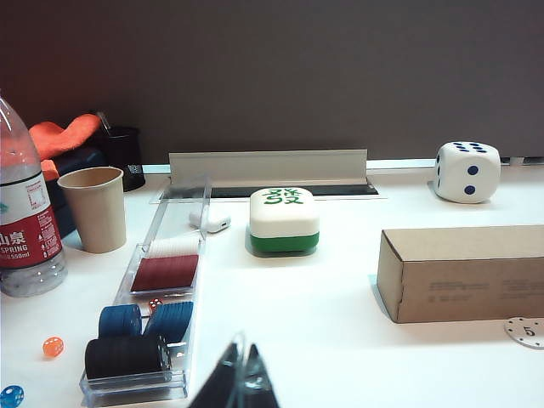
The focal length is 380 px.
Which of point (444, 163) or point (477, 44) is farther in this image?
point (477, 44)

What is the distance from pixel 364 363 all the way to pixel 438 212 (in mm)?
335

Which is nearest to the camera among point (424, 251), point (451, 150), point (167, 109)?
point (424, 251)

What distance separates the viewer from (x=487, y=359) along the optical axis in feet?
1.048

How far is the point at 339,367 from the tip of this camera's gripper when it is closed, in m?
0.245

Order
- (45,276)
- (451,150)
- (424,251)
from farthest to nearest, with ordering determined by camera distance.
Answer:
(451,150) > (45,276) > (424,251)

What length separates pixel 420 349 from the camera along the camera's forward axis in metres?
0.330

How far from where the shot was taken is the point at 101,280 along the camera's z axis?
431mm

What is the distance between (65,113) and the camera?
27.06 inches

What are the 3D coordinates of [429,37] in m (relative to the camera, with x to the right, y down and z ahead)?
(0.258, -0.287, 0.665)

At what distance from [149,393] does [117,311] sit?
0.071 metres

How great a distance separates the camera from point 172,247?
42.0 centimetres

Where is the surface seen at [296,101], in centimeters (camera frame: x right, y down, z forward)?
(3.1, -18.7, 69.9)

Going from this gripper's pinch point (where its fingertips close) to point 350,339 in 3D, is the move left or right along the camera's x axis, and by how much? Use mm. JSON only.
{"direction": "right", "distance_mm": 72}

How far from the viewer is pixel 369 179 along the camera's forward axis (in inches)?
28.17

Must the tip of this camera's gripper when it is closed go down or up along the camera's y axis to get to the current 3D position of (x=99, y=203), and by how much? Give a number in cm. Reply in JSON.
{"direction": "up", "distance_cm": 4.0}

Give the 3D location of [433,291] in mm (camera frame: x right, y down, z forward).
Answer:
(138, 78, 348)

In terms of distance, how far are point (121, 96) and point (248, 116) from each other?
0.736 feet

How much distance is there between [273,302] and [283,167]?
1.188 feet

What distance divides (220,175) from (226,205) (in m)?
0.112

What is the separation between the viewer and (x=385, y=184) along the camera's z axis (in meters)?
0.691

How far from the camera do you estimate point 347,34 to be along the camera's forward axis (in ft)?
2.151

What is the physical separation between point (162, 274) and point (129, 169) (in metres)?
0.355

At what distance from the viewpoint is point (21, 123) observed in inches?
14.71

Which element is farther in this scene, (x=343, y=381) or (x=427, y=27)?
(x=427, y=27)

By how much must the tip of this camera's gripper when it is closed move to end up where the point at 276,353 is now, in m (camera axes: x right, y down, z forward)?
(0.007, 0.088, 0.234)

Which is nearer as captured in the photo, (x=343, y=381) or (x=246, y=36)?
(x=343, y=381)
